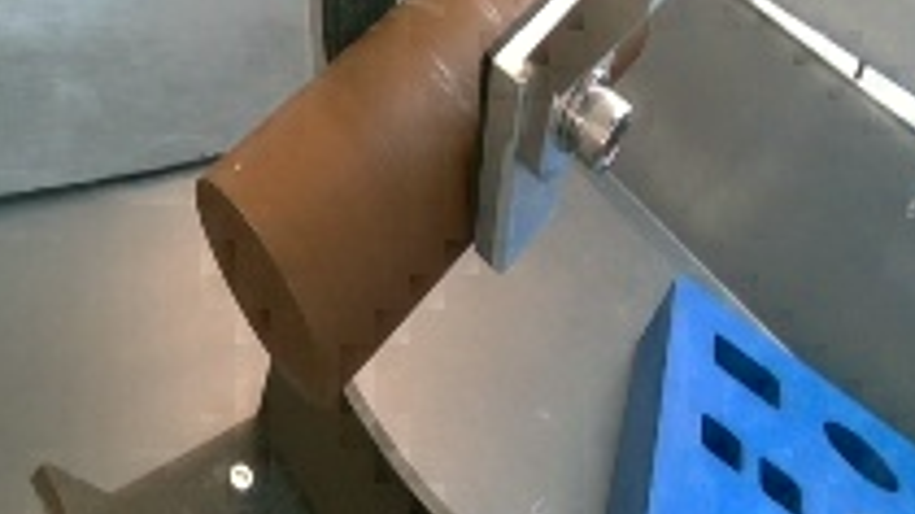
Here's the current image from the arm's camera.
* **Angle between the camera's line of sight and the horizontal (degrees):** 32
